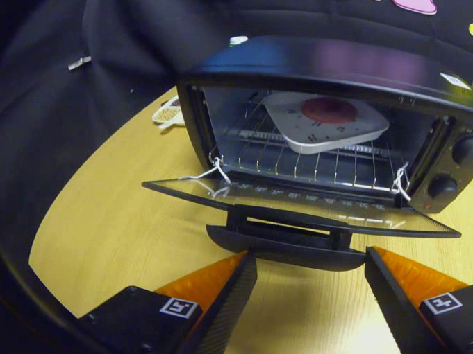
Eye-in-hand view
The white plate seen at column 327, row 130 sits deeper in the scene than the black toaster oven seen at column 347, row 70, by 125 mm.
Point column 307, row 168 sits deeper in the scene than point column 344, row 72, by 123 mm.
Point column 176, row 119 sits deeper in the scene than point column 419, row 75, by 337 mm.
